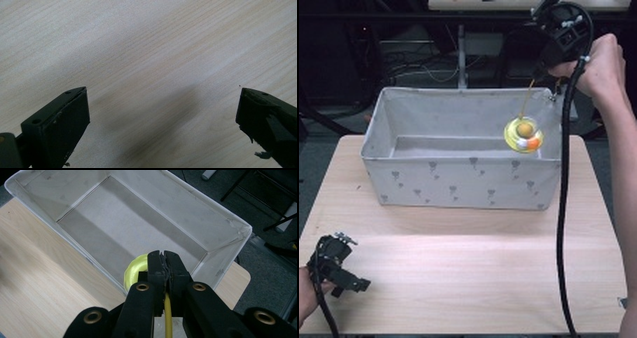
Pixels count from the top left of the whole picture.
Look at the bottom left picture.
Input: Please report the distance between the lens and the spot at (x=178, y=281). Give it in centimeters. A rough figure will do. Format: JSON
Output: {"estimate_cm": 8}
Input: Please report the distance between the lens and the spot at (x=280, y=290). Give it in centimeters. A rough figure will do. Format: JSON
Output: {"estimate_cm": 111}
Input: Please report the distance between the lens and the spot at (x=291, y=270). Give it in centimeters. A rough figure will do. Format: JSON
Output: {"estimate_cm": 115}
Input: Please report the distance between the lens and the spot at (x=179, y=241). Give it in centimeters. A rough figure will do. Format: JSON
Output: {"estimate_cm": 51}
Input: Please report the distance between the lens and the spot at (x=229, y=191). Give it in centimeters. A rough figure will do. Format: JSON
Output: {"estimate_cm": 121}
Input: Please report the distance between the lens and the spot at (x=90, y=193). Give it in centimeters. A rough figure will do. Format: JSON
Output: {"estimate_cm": 53}
